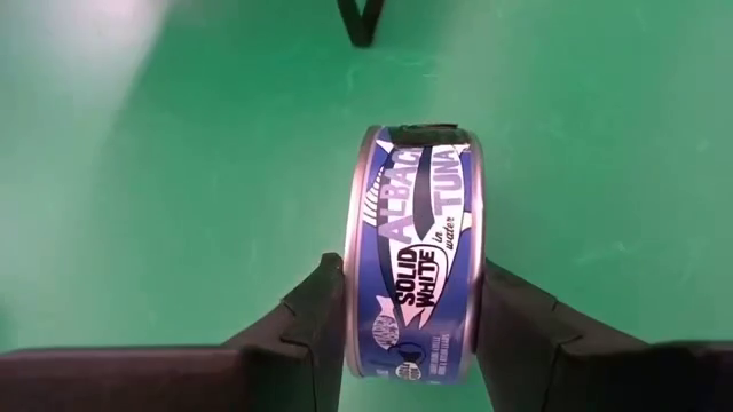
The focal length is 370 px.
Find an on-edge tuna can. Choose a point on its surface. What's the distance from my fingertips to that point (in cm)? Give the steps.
Where the fingertips would meet: pixel (404, 274), depth ≈ 11.0 cm
On-edge tuna can: pixel (414, 255), depth ≈ 9.1 cm
Forward = object depth - fingertip depth = 9.1 - 11.0 = -1.9 cm
Right of the fingertips ≈ 0.1 cm
Down from the fingertips ≈ -0.8 cm
Straight-line distance = √(forward² + right² + down²) = √((-1.9)² + 0.1² + (-0.8)²) = 2.1 cm
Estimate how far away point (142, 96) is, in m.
0.23
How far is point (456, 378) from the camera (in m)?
0.10
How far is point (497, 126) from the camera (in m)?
0.18
